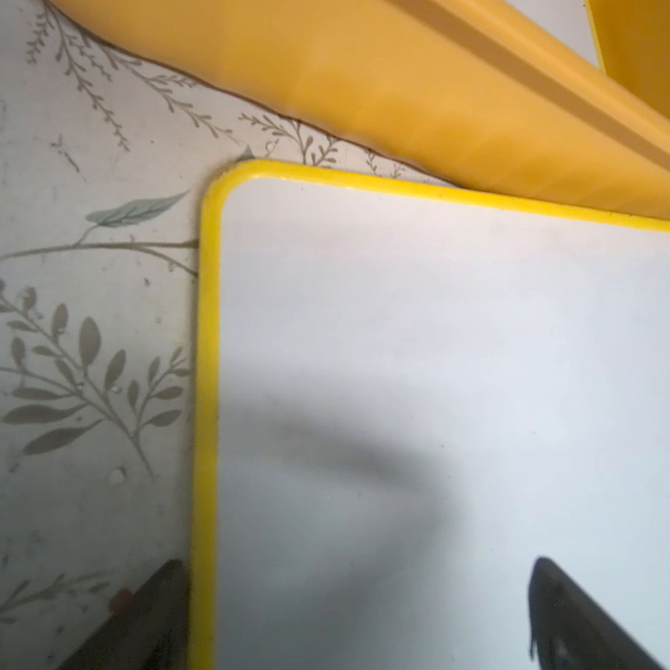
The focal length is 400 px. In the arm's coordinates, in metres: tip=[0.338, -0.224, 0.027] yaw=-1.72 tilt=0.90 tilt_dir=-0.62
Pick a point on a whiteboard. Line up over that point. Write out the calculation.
Whiteboard: at (490, 386)
Where the gripper would land: (329, 569)
Gap right in the picture: about 0.050 m
Gap up in the picture: about 0.049 m
Picture right, in the arm's axes = (cos(yaw), sin(yaw)) = (cos(-1.72), sin(-1.72)) = (-0.149, -0.989)
Picture up, in the arm's axes = (-sin(yaw), cos(yaw)) = (0.989, -0.149)
Move = gap right * picture right + gap up * picture up = 0.050 * (-0.149, -0.989) + 0.049 * (0.989, -0.149) = (0.041, -0.057) m
Goal = tip + move = (0.338, -0.224) + (0.041, -0.057) = (0.379, -0.281) m
Distance to move = sqrt(0.041^2 + (-0.057)^2) = 0.070 m
Lined up to begin with (within 0.02 m)? 0.070 >= 0.02, so no
